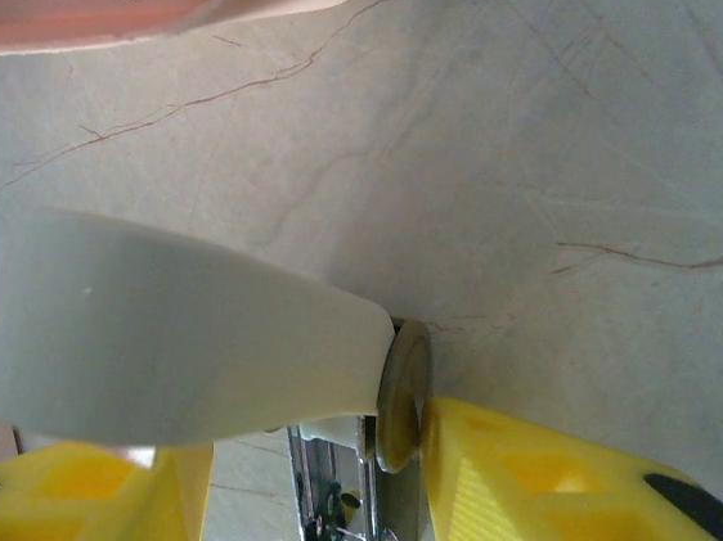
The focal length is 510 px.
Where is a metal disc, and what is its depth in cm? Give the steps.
Location: (404, 392)
Endpoints: (391, 473), (416, 321)
Size in the image = sqrt((416 - 391)^2 + (473 - 321)^2) = 154 px
Physical size: about 2.5 cm
Distance from the camera = focal length * physical size / size in the image = 510 * 2.5 / 154 = 8.3 cm
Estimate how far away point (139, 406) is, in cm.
4.5
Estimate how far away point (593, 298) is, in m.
0.081
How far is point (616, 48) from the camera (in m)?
0.070
